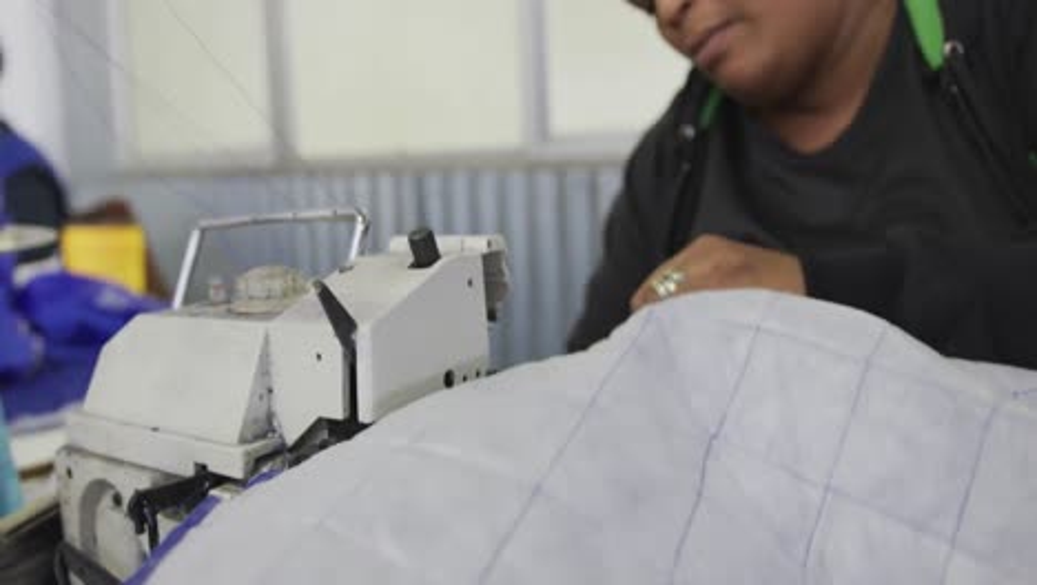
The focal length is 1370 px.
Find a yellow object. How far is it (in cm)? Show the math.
Position in the image: (107, 253)
Endpoints: (63, 240), (145, 264)
Apparent size = √((145 − 63)² + (264 − 240)²) = 85 px
Actual size ≈ 12.9 cm
Distance from the camera = focal length × actual size / apparent size = 1370 × 12.9 / 85 = 207.9 cm
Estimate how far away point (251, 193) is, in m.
0.94
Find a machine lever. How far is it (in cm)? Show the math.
Position in the image: (169, 501)
Endpoints: (134, 521), (216, 475)
Apparent size = √((216 − 134)² + (521 − 475)²) = 94 px
Actual size ≈ 5.8 cm
Distance from the camera = focal length × actual size / apparent size = 1370 × 5.8 / 94 = 84.5 cm
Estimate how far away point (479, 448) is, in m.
0.77
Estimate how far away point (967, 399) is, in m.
0.83
